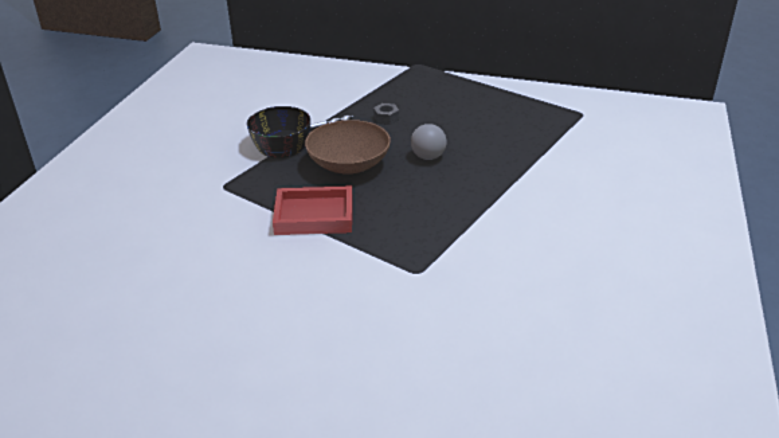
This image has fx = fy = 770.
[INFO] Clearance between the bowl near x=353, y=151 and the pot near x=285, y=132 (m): 0.013 m
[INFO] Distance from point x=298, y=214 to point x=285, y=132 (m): 0.237 m
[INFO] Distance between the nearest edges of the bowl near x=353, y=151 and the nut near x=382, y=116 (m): 0.075 m
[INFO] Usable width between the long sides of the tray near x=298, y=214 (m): 0.068 m
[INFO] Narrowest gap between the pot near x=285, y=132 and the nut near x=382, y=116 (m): 0.122 m
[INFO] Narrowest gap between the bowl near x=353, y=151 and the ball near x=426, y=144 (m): 0.036 m
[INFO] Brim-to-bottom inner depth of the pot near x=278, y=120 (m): 0.040 m
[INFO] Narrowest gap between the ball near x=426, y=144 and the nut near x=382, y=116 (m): 0.093 m
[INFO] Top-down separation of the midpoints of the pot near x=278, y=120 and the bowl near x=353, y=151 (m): 0.129 m
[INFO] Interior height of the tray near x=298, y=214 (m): 0.014 m
